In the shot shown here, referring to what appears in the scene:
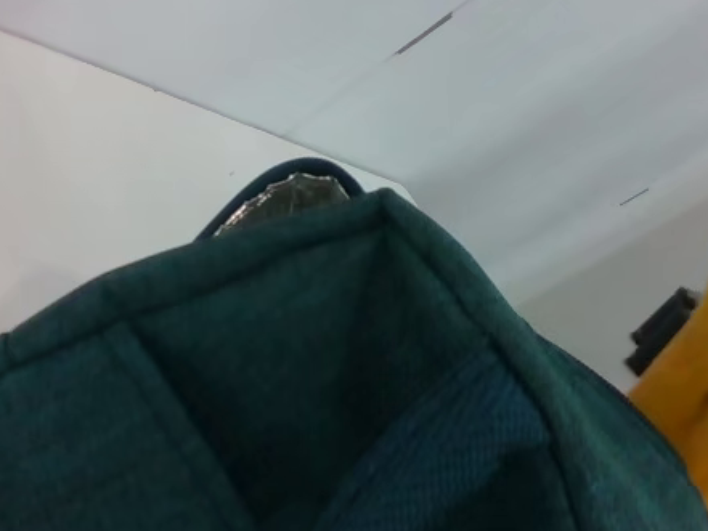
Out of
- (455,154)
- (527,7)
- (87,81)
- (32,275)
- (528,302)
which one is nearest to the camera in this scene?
(32,275)

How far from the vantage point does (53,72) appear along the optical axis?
48.0cm

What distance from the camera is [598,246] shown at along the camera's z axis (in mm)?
1424

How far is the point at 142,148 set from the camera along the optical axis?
20.42 inches

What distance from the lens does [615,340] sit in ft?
4.83

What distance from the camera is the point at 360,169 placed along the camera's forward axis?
78.8cm

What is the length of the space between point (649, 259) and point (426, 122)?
80.3 cm

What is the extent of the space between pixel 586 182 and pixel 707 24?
31.1 cm

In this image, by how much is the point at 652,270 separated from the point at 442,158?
0.72 m

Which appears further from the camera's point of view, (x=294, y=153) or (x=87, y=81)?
(x=294, y=153)

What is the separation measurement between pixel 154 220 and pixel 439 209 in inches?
20.05

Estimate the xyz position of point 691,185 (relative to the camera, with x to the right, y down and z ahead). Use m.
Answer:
(0.448, -0.106, 1.308)

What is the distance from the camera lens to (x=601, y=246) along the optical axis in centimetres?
143.0

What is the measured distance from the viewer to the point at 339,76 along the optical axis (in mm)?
627

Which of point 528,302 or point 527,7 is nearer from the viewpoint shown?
point 527,7

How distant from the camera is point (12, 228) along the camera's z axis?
1.287ft

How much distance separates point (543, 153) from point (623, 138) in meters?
0.12

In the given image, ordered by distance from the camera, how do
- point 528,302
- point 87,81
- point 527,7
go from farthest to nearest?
point 528,302 → point 527,7 → point 87,81

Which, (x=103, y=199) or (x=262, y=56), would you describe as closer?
(x=103, y=199)

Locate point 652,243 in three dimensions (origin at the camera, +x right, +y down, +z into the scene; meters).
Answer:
(0.441, -0.033, 1.447)

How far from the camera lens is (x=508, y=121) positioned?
32.05 inches

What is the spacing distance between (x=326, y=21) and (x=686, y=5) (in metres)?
0.33

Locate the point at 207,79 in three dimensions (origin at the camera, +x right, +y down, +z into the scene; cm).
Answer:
(-8.4, -10.7, 57.1)
